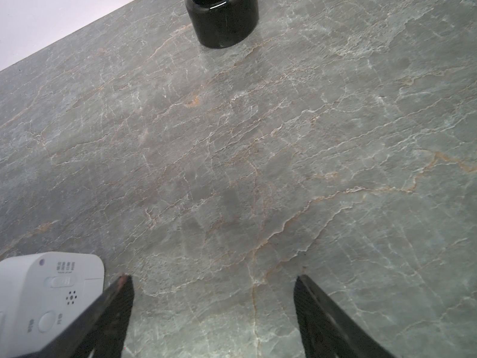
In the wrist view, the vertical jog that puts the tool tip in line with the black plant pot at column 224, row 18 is 13.5 centimeters up.
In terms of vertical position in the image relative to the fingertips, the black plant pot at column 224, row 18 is further up.
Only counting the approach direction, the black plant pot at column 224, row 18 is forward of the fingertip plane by 23.3 centimeters.
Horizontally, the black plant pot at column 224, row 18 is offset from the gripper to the right.
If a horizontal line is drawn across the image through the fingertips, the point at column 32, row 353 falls below it.
